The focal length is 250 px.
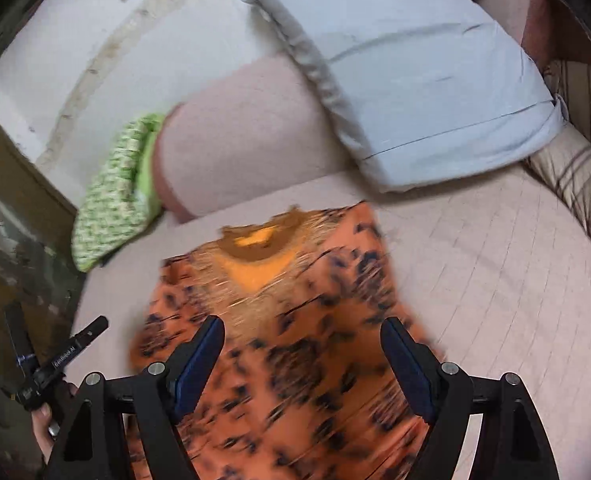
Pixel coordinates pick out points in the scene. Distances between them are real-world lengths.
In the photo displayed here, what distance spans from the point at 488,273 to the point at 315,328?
200 mm

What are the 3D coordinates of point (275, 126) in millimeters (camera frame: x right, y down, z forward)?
(-34, -192, 378)

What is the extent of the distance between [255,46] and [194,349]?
0.66m

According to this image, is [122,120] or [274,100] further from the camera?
[122,120]

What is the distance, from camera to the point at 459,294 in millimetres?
208

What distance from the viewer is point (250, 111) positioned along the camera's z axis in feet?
1.25

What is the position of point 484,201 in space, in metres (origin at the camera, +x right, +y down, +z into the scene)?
(0.248, -0.053, 0.247)

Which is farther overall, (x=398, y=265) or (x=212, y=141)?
(x=212, y=141)

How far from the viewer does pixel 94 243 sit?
565 millimetres

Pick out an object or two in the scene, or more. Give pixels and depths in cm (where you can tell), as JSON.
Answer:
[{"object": "grey-blue pillow", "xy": [423, 83], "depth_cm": 19.3}, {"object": "green checked pillow", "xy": [117, 203], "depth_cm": 49.4}, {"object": "dark wooden door", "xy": [14, 203]}, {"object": "fringed yellow neckline", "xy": [259, 302], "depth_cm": 29.9}, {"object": "striped cushion", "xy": [573, 179]}, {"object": "pink quilted bed", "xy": [494, 283], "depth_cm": 19.3}]

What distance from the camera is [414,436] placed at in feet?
0.44

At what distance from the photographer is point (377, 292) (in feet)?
0.73

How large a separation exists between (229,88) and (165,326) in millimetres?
449

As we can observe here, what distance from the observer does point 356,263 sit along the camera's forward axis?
0.820 feet

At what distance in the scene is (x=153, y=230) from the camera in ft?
1.93

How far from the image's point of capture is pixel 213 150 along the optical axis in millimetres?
429

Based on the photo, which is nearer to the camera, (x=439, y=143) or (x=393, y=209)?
(x=439, y=143)

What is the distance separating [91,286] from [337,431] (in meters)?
0.88
